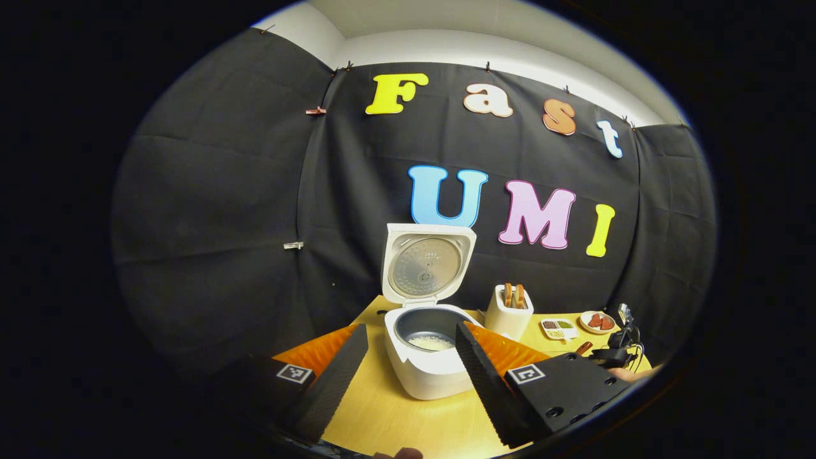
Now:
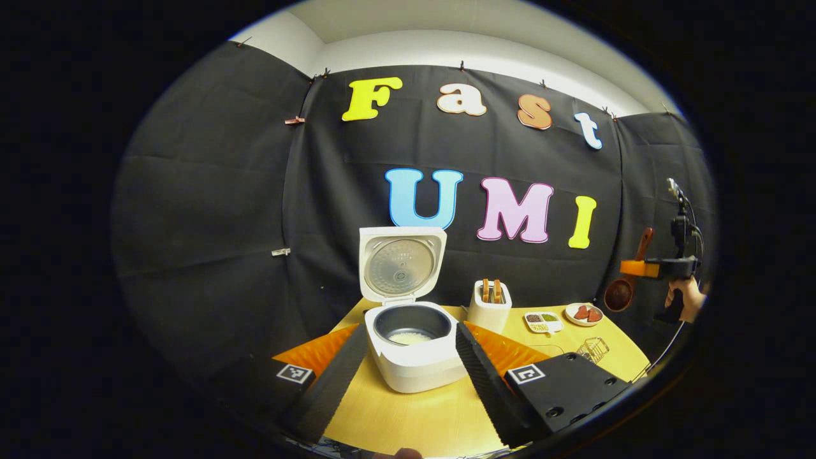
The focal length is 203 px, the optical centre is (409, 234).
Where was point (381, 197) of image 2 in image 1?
[403, 194]
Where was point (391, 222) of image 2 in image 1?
[413, 220]
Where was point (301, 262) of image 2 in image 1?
[314, 257]
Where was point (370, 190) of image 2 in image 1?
[391, 186]
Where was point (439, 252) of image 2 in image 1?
[467, 253]
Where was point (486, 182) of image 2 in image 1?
[510, 185]
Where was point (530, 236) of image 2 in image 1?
[550, 242]
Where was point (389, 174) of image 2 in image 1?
[412, 171]
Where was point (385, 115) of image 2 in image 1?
[410, 110]
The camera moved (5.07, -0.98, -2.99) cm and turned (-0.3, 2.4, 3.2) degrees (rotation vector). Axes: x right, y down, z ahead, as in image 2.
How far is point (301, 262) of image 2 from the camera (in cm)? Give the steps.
Same point in image 1: (314, 257)
Lens distortion: too large to triangulate
Depth ≈ 90.9 cm
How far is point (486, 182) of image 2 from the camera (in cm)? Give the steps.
Same point in image 1: (510, 185)
Lens distortion: too large to triangulate
Depth ≈ 78.8 cm
